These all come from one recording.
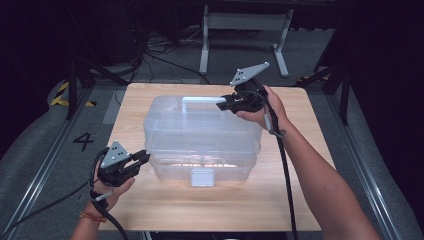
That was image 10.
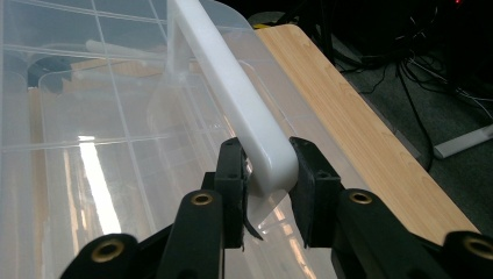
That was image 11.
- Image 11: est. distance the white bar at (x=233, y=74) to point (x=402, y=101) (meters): 1.594
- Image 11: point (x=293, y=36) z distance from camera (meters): 0.541
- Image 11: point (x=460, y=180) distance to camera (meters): 1.177
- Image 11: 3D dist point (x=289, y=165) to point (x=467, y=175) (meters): 1.527
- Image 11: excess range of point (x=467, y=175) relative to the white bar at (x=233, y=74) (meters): 1.072
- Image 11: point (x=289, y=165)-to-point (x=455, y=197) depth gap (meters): 1.034
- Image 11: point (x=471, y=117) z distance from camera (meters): 1.403
